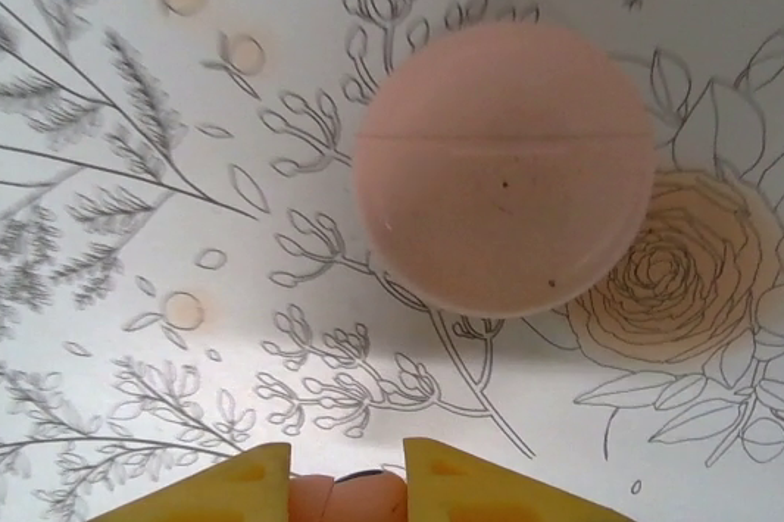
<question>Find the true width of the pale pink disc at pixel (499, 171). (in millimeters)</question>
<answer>47mm</answer>
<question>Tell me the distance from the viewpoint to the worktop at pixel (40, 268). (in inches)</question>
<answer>5in</answer>
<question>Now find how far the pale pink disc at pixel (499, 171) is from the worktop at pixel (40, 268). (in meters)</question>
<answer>0.10m</answer>
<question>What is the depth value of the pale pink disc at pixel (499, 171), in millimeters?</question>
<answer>90mm</answer>
